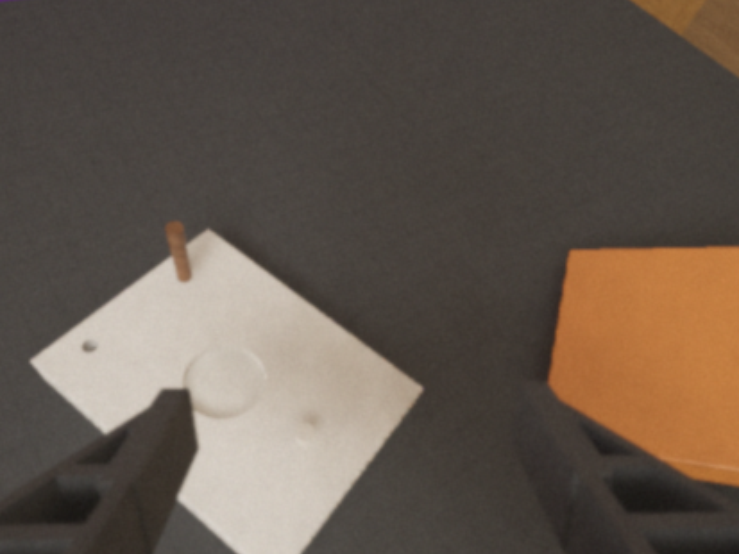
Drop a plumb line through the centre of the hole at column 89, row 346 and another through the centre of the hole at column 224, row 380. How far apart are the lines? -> 50 millimetres
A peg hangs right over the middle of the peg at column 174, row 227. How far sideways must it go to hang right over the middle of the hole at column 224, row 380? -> 49 millimetres
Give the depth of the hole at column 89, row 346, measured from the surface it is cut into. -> 6 millimetres
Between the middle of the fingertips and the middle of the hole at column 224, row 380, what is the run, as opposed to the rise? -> 53 millimetres
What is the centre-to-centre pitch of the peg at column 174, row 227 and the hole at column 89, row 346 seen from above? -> 44 millimetres
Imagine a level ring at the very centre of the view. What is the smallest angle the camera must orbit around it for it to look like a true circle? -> 37°
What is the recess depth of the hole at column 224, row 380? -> 4 millimetres
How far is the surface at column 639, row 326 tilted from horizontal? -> 32°
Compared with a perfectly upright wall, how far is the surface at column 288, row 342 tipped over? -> 90°
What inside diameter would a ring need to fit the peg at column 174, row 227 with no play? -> 6 millimetres
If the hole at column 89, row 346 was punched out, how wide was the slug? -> 6 millimetres
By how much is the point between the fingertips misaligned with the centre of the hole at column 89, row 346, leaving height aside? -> 98 millimetres
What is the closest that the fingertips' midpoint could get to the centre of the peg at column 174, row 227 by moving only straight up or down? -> 101 millimetres
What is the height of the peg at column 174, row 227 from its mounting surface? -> 30 millimetres
